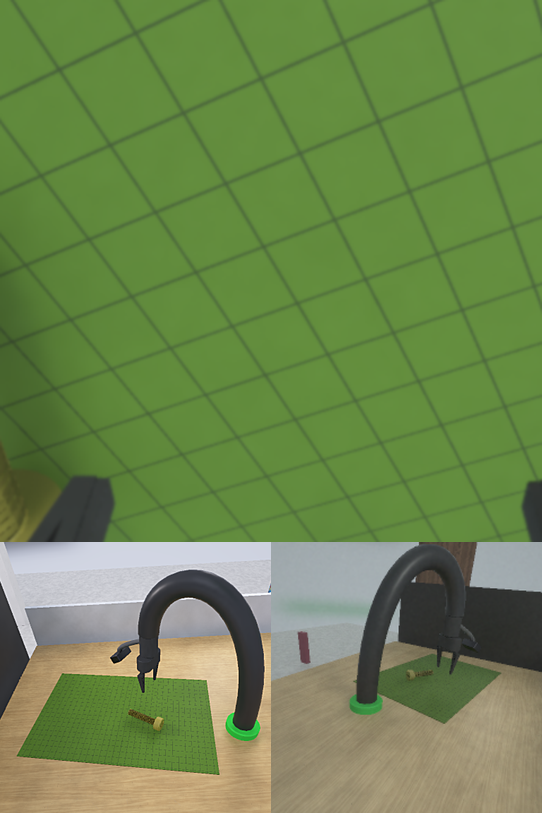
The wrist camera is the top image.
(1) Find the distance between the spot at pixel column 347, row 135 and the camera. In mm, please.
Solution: 144
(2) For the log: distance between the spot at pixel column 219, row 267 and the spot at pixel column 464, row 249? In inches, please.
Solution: 2
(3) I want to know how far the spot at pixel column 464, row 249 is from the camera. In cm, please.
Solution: 16
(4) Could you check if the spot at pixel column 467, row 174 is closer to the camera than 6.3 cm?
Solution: no
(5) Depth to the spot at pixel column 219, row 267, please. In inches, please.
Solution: 7
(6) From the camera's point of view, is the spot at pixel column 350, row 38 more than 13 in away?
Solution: no
